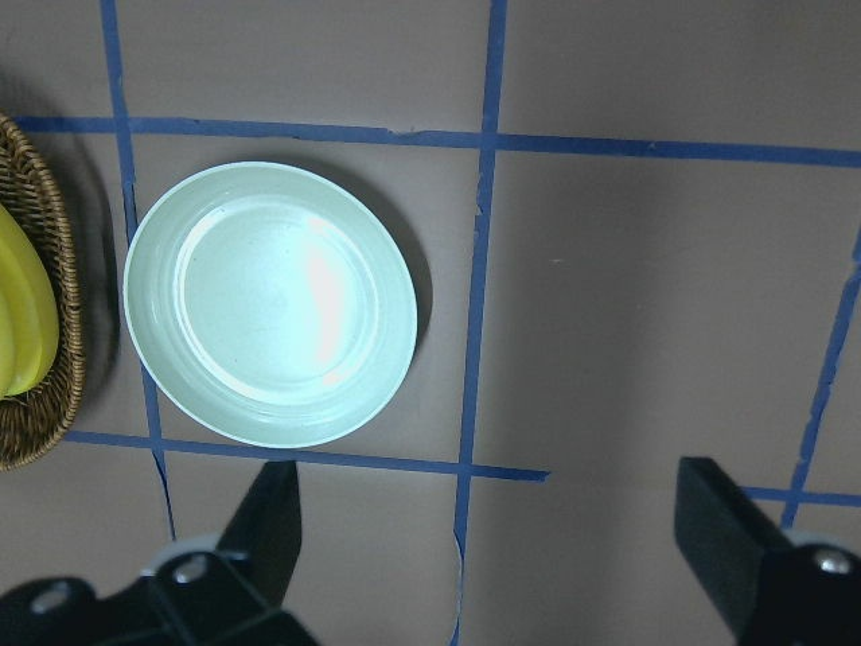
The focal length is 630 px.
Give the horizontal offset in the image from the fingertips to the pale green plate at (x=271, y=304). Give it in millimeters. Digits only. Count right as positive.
-135
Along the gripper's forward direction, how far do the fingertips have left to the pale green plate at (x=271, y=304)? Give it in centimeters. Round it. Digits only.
28
